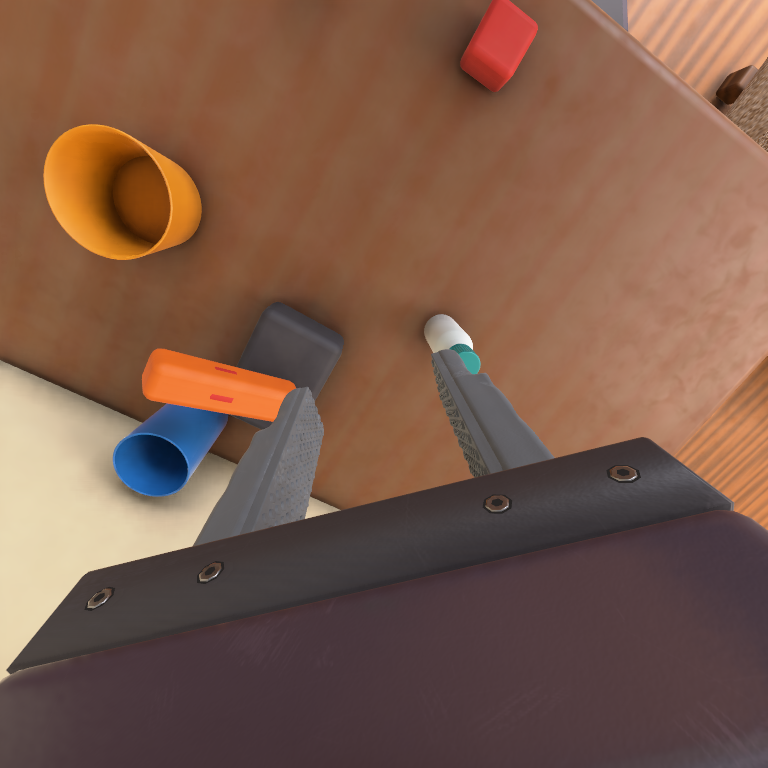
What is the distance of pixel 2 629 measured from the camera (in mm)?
263

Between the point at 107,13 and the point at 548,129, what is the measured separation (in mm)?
414

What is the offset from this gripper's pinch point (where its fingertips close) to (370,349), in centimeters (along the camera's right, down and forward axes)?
(-1.2, -4.5, 28.4)

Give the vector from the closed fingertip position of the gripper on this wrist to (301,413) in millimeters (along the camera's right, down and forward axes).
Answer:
(-29, 8, -25)

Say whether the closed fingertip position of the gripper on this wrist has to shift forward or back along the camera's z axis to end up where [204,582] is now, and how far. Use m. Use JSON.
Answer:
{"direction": "back", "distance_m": 0.118}

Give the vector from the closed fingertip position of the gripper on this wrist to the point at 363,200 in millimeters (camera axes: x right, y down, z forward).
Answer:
(-17, -193, 227)

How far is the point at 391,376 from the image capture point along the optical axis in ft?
1.58

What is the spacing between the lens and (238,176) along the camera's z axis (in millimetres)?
401

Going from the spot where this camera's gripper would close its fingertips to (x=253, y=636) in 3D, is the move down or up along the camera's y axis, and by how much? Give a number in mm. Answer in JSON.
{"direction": "down", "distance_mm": 30}

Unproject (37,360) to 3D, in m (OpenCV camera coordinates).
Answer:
(-0.397, -0.027, 0.460)

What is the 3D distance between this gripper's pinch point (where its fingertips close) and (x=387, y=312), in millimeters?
283

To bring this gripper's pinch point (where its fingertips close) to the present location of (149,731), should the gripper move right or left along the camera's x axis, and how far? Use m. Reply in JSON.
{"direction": "left", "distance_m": 0.023}

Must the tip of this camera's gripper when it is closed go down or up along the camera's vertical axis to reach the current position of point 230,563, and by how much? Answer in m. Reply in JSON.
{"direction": "down", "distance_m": 0.027}

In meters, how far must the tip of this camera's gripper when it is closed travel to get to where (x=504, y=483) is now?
0.12

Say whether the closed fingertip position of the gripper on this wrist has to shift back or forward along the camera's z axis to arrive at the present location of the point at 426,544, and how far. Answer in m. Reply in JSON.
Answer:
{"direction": "back", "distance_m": 0.123}

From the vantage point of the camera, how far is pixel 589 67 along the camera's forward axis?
0.38 m

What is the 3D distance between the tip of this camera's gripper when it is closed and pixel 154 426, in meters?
0.29

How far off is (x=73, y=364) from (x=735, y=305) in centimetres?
76.9

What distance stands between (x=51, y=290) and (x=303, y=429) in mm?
445

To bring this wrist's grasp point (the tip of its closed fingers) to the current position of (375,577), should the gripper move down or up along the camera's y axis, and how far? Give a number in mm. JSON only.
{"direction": "down", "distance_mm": 24}
